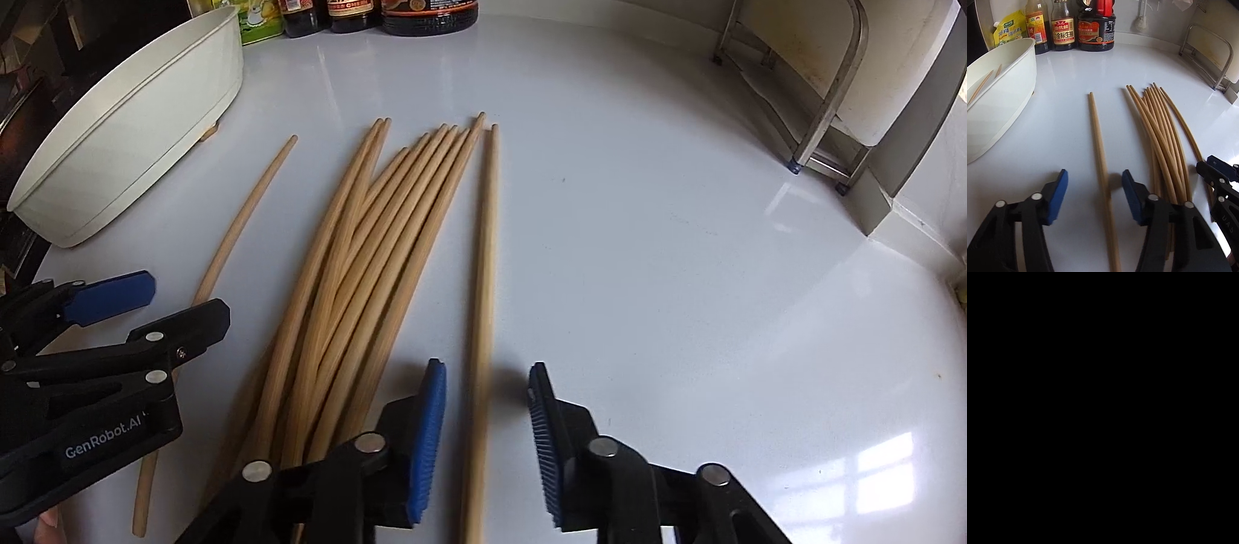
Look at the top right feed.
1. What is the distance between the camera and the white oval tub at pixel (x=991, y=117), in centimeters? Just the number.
10
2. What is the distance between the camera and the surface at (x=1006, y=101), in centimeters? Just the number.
11
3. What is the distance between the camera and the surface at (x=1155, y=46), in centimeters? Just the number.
35
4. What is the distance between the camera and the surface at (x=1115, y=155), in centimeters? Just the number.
14
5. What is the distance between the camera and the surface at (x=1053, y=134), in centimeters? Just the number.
15
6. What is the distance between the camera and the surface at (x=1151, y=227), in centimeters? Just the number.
5
